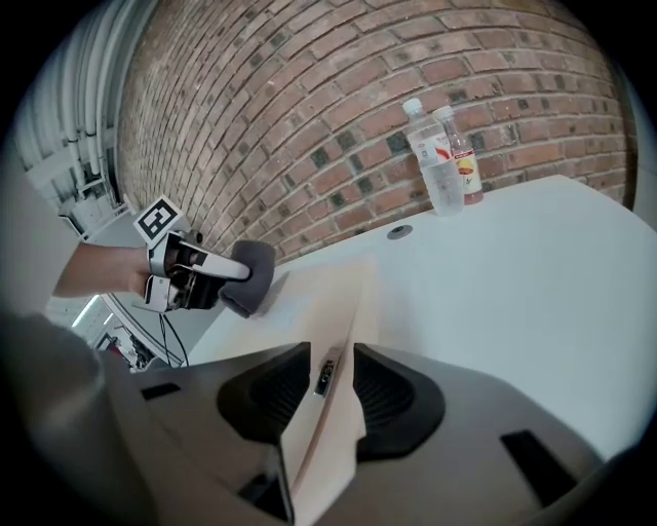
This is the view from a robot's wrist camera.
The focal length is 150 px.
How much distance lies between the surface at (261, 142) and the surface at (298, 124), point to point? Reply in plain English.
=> The surface at (298, 124) lies at a distance from the surface at (261, 142) of about 5.0 inches.
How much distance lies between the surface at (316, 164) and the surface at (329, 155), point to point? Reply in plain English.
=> The surface at (329, 155) lies at a distance from the surface at (316, 164) of about 1.6 inches.
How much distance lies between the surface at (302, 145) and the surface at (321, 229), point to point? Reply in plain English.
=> The surface at (321, 229) lies at a distance from the surface at (302, 145) of about 9.7 inches.
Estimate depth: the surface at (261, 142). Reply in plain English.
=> Looking through the camera, the surface at (261, 142) is about 13.8 inches away.
